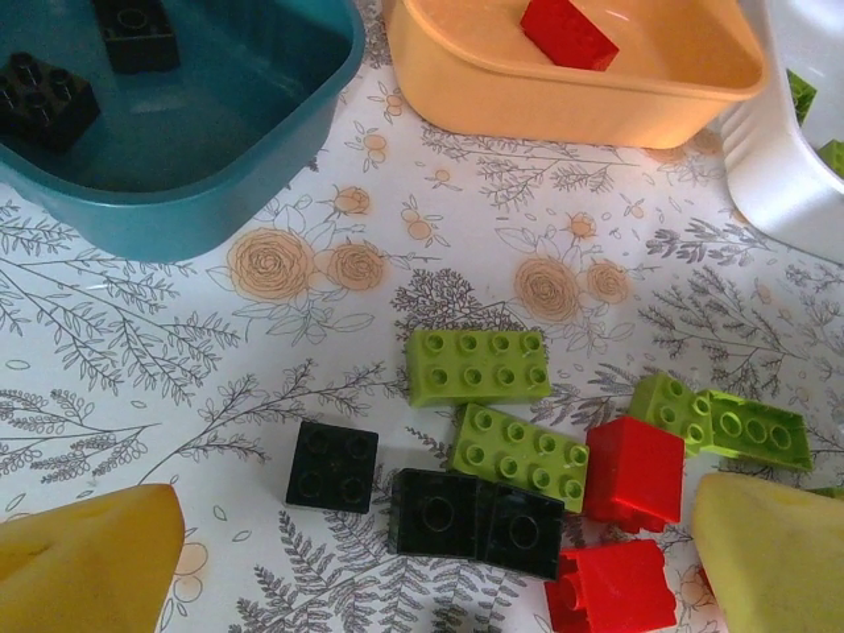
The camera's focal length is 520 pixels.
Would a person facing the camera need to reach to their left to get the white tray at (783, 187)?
Yes.
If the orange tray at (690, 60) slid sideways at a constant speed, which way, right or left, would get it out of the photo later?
Left.
